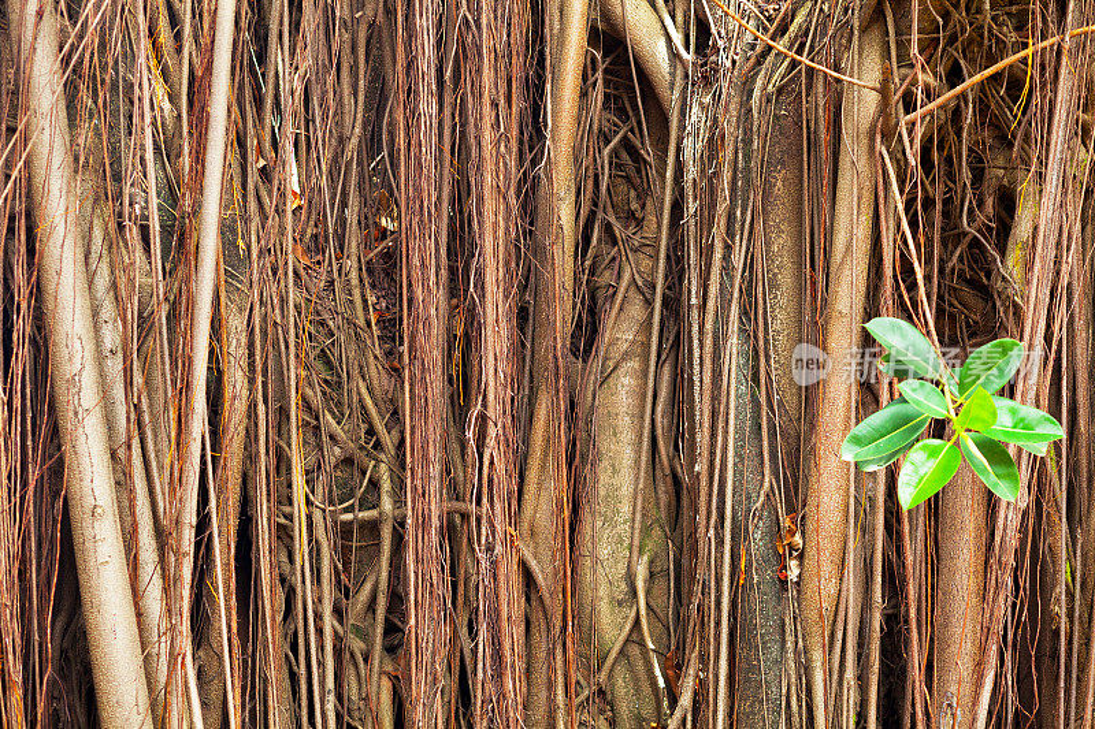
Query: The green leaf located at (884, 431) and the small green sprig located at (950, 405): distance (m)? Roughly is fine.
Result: 0.1
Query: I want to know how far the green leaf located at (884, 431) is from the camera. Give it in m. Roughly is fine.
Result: 1.2
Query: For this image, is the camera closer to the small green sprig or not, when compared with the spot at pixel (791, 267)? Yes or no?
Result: yes
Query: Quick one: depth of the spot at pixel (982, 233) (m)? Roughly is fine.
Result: 1.8
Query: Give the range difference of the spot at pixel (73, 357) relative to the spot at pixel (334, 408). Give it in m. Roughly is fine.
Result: -0.4
